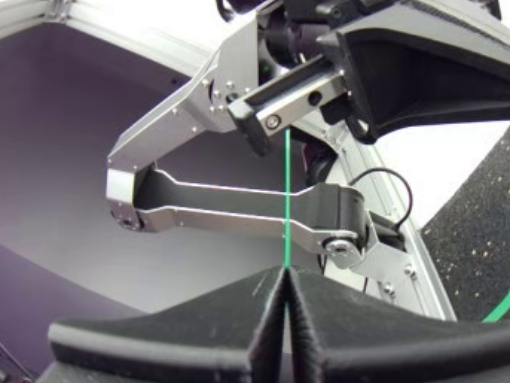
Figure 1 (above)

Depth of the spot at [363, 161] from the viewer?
60.3 cm
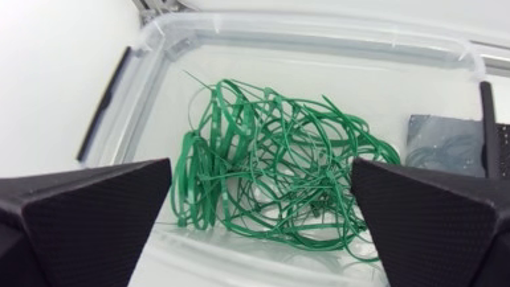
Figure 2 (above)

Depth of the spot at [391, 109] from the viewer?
35.4 cm
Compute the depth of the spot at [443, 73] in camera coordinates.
20.2 cm
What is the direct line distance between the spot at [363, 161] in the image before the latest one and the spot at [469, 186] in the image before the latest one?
25.6 cm
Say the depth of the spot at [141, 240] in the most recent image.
9.2 cm
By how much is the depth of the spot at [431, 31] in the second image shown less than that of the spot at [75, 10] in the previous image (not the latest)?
23.5 cm
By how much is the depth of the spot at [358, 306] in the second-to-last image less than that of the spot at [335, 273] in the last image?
24.3 cm
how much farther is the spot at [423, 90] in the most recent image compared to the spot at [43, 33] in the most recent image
10.3 cm
